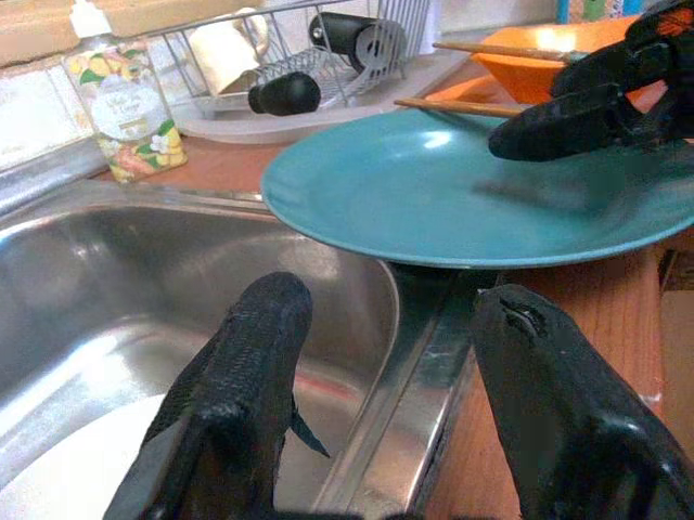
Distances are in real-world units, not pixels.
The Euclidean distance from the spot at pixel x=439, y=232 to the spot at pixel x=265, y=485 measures nineteen centimetres.
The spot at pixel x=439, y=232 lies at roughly twenty-four centimetres from the camera.
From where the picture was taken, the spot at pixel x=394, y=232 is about twenty-four centimetres away.
